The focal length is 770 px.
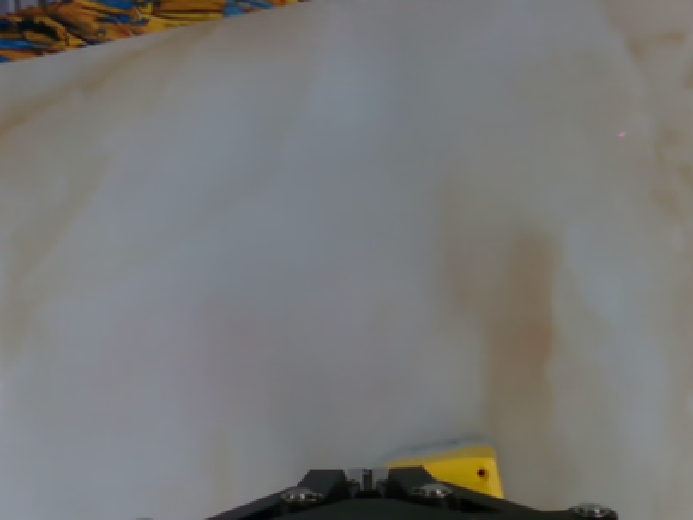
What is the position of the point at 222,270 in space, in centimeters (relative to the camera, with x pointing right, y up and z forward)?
(-8.0, -0.7, 50.0)

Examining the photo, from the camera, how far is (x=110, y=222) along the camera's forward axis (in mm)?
513

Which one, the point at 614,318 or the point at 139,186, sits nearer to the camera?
the point at 614,318

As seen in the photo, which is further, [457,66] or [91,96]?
[91,96]

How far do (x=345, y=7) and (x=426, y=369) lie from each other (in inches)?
9.25

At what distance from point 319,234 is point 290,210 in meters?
0.03

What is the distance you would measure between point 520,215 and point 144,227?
0.24m

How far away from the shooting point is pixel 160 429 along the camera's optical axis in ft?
1.64

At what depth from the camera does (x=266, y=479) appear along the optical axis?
48.8 cm

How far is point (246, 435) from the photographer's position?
1.612 feet

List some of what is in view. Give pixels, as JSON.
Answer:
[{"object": "button", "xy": [455, 472]}]

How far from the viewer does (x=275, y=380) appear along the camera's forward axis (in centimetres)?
49.1

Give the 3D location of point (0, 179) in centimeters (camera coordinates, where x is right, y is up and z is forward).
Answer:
(-22.9, 5.3, 52.7)

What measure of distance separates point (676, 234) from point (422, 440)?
0.649 ft

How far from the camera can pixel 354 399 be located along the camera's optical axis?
483 mm

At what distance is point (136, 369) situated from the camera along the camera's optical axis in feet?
1.66

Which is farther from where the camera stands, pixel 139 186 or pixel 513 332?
pixel 139 186

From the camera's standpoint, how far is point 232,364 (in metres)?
0.49
